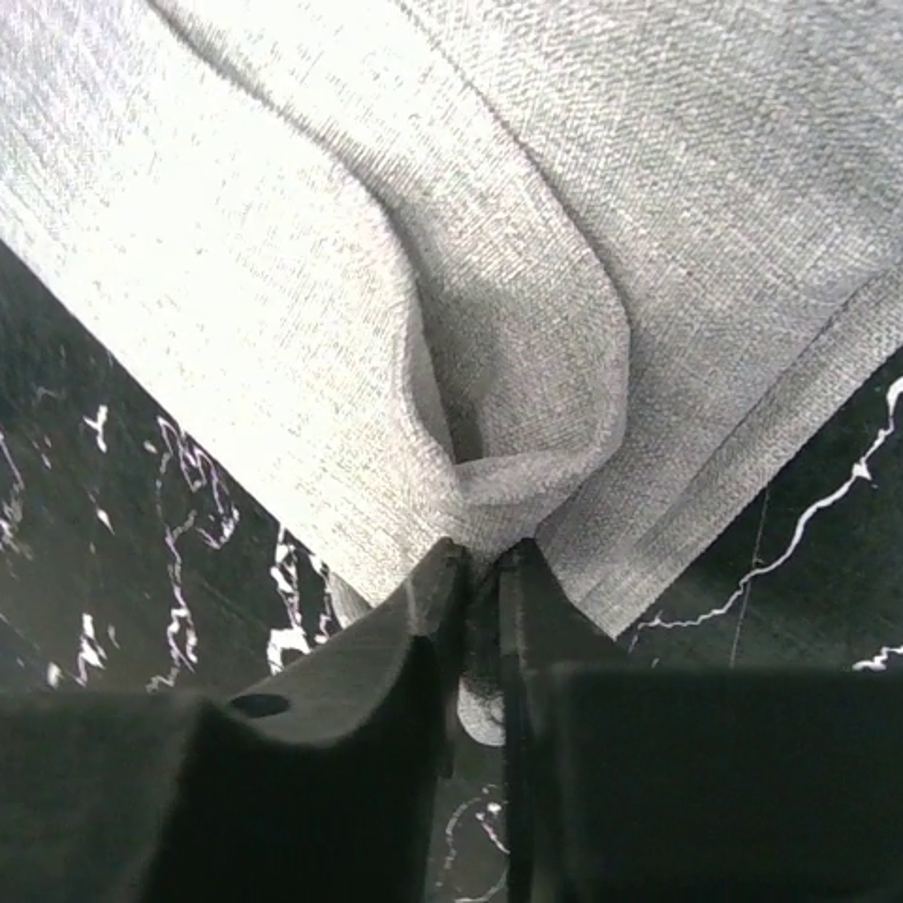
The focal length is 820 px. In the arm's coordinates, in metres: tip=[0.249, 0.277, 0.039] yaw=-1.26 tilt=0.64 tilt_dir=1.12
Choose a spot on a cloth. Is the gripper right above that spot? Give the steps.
Cloth: pixel (501, 253)
Where the gripper would land: (540, 498)
Error right in the image ≈ -0.001 m
Error up in the image ≈ 0.053 m
Image right, in the arm's axes = (cos(yaw), sin(yaw)) = (cos(-1.26), sin(-1.26)) = (0.306, -0.952)
Image up, in the arm's axes = (-sin(yaw), cos(yaw)) = (0.952, 0.306)
Move = error right × image right + error up × image up = -0.001 × (0.306, -0.952) + 0.053 × (0.952, 0.306) = (0.050, 0.017) m
Target = tip + move = (0.249, 0.277) + (0.050, 0.017) = (0.299, 0.294) m
Length of the move = √(0.050² + 0.017²) = 0.053 m
Lined up (within 0.02 m)? 0.053 ≥ 0.02, so no
